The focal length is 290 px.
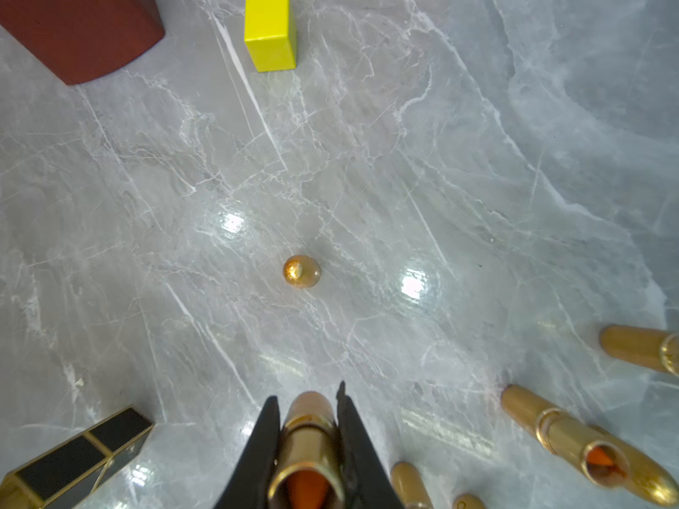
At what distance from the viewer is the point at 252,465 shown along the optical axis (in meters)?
0.065

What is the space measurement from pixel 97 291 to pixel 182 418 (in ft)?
0.352

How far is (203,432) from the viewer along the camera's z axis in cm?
18.3

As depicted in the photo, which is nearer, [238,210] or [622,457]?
[622,457]

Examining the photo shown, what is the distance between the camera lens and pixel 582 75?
198 millimetres

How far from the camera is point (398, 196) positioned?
195mm

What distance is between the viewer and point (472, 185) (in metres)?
0.194

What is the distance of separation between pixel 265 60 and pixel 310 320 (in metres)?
0.172

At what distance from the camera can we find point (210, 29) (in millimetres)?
212

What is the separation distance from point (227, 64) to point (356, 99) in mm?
103

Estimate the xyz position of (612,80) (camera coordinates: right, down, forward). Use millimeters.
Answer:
(170, -103, 197)

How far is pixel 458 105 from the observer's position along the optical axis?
19.9 centimetres

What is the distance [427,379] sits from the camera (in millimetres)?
183

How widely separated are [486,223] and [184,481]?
25.1 centimetres

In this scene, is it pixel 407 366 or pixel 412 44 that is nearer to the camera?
pixel 407 366

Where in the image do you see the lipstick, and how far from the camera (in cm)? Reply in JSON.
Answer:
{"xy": [307, 445], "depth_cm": 6.9}

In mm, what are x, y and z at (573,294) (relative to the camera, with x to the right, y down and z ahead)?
(137, 22, 185)
